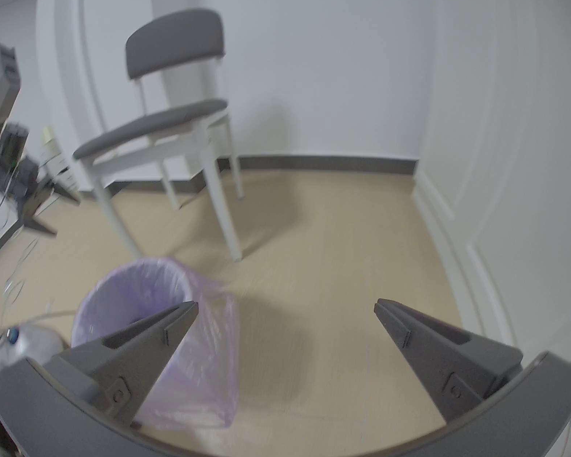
### I'd like to know which is nearer the camera: the point at (359,264) or the point at (330,166).
The closer one is the point at (359,264).

### Distance between the point at (359,264) and the point at (250,181) please
roughly 0.69 metres

### How far apart, point to point, are the point at (249,55) and the point at (246,117)?
0.31 metres

### How far does the camera sit from the point at (246,117)?
It's roughly 0.86 metres from the lens.

### depth of the point at (186,169)
The point at (186,169) sits about 0.83 metres away.

### Quick one: the point at (352,270) nearer the lens than the point at (249,55)?
yes

### Tell me the distance from the viewpoint to the point at (250,181).
Close to 0.96 metres.

### how far the point at (330,166) from the point at (186,169)
Roughly 0.74 metres in a straight line.

